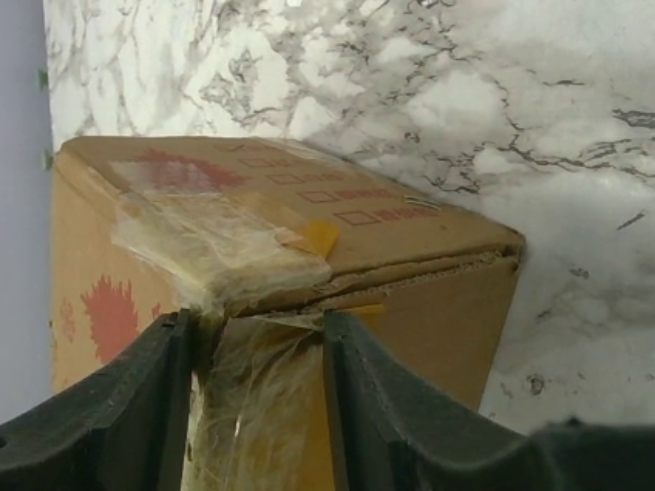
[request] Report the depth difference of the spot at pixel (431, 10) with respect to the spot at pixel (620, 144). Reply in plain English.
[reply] The spot at pixel (431, 10) is farther by 5.0cm.
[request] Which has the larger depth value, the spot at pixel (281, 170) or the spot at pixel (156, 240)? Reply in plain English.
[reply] The spot at pixel (281, 170) is farther.
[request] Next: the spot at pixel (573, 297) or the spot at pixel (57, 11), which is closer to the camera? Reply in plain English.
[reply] It's the spot at pixel (573, 297).
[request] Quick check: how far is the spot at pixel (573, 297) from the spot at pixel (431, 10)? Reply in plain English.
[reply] About 11.8cm.
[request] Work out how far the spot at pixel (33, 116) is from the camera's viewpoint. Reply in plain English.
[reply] I'd say 73.9cm.
